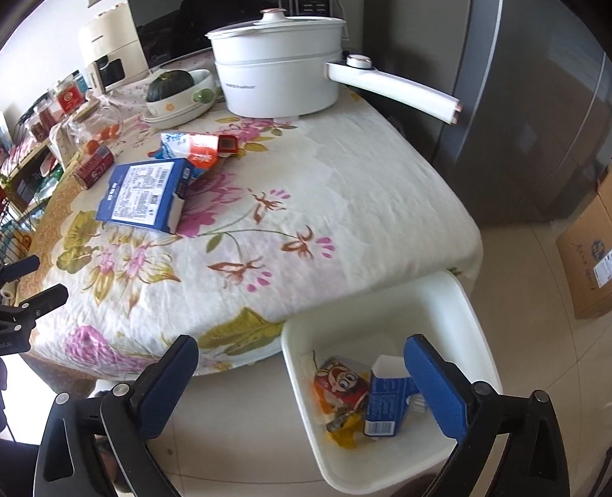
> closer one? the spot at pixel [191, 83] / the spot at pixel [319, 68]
the spot at pixel [319, 68]
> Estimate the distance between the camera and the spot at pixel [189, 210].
28.1 cm
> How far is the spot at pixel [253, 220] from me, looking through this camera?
26.4 cm
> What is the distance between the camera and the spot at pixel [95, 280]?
23.4 cm
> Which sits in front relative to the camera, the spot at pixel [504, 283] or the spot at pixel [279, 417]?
the spot at pixel [279, 417]
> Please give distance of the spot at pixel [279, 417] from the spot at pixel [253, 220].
38.8 cm
